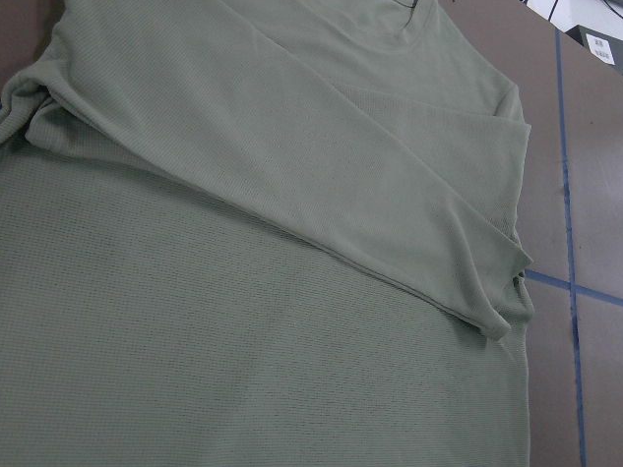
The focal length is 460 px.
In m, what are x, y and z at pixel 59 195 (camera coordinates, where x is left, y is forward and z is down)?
(0.163, 0.296, -0.025)

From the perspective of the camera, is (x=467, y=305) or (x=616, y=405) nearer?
(x=467, y=305)

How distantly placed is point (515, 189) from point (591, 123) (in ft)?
0.87

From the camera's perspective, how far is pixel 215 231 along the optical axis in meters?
0.34

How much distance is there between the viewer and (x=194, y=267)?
329 millimetres

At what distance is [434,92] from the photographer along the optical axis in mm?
509

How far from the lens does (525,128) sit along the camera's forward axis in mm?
563

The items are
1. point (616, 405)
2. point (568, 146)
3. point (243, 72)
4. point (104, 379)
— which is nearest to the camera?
point (104, 379)

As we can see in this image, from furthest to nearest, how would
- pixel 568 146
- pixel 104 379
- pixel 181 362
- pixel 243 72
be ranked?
pixel 568 146 → pixel 243 72 → pixel 181 362 → pixel 104 379

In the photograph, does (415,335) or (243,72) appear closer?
(243,72)

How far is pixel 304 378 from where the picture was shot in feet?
1.16

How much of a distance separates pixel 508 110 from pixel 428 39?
0.13 meters

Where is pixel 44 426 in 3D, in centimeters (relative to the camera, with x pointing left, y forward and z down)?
(15.5, 26.4, 11.2)

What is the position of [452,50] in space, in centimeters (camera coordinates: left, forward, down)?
(-16.7, 54.4, -21.7)

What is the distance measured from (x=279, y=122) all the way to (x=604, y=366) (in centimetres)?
50.2

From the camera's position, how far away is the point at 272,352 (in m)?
0.34

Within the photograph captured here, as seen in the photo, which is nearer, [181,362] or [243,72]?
[181,362]

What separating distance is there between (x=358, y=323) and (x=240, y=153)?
6.80 inches

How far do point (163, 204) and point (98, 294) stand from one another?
76 millimetres

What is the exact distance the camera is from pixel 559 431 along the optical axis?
49.5 centimetres

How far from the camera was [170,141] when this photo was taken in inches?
13.17

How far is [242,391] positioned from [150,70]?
9.77 inches

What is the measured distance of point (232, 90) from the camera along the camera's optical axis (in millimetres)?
375
